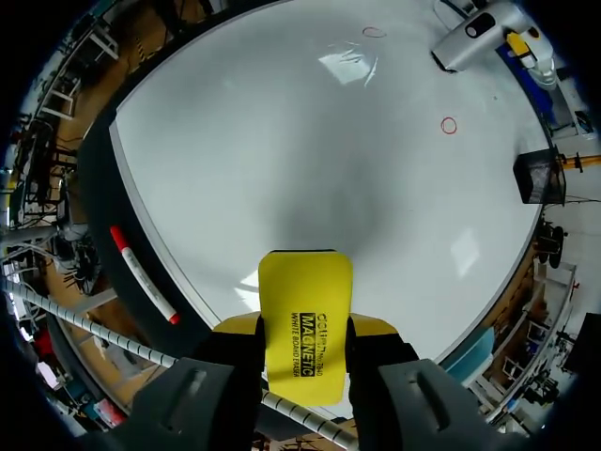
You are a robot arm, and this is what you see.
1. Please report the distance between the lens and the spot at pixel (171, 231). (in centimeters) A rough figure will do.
The distance between the lens and the spot at pixel (171, 231) is 17 centimeters.
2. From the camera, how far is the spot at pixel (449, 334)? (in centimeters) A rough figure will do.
The picture puts the spot at pixel (449, 334) at a depth of 19 centimeters.
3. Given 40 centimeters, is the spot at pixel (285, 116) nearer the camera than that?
Yes.
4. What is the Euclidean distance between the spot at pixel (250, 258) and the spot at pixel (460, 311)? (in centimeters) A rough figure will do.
The distance separating the spot at pixel (250, 258) and the spot at pixel (460, 311) is roughly 27 centimeters.
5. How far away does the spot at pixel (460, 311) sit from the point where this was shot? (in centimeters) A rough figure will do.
The z-distance from the camera to the spot at pixel (460, 311) is 18 centimeters.
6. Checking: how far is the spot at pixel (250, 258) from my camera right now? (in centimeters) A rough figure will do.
From the viewpoint of this photo, the spot at pixel (250, 258) is 17 centimeters away.
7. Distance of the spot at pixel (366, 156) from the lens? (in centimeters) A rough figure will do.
From the viewpoint of this photo, the spot at pixel (366, 156) is 17 centimeters away.
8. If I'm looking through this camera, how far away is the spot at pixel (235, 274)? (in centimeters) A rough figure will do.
The range from the camera to the spot at pixel (235, 274) is 17 centimeters.
